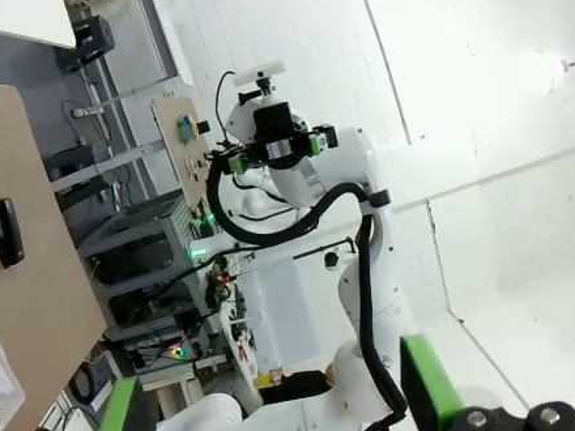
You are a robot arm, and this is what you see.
Compare the depth of pixel (x=34, y=220) and pixel (x=573, y=351). Which is farther?
Answer:
pixel (x=573, y=351)
Let me know the depth of pixel (x=511, y=140). Measure in feet. A rough figure will do.
Answer:
12 feet
camera to pixel (x=469, y=9) distance pls
Measure in feet. A rough figure will do.
Answer:
11 feet
If you stretched a string from pixel (x=34, y=220) straight to pixel (x=529, y=30), how long would it be in feet? A rough figure will do.
Answer:
13 feet
Pixel (x=260, y=8) is how far from the camera in feet? A rough figure will do.
Answer:
11 feet
How far is pixel (x=460, y=222) from me, looking through this camera in feet? A rough figure will do.
Answer:
13 feet
